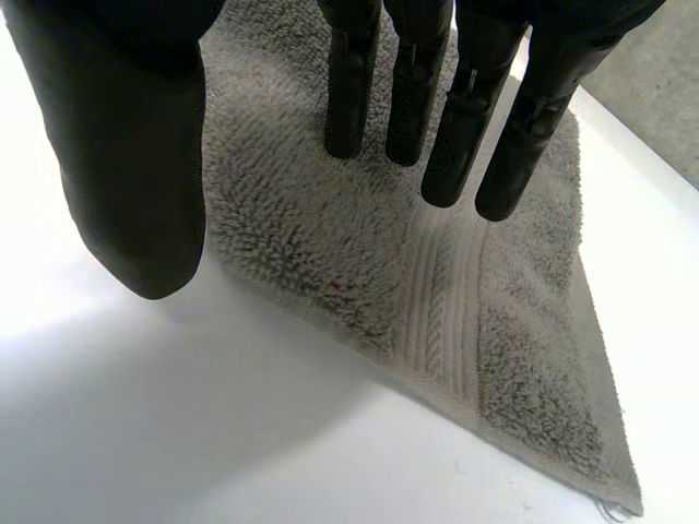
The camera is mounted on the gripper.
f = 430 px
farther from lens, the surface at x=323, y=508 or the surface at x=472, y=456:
The surface at x=472, y=456.
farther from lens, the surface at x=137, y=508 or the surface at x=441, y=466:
The surface at x=441, y=466.
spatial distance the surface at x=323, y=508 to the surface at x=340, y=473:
0.4in.
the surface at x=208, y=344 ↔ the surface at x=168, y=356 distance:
0.4in.
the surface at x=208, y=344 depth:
4.4in.
